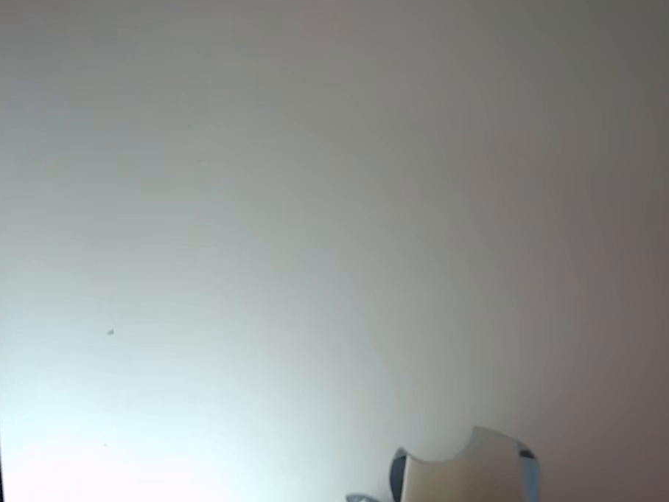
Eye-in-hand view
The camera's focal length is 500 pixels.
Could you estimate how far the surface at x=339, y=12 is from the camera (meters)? 0.110
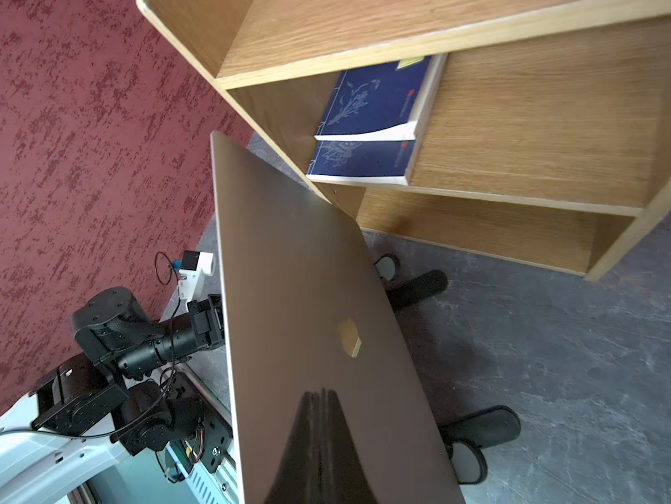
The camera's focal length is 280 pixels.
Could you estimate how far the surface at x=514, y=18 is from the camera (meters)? 0.124
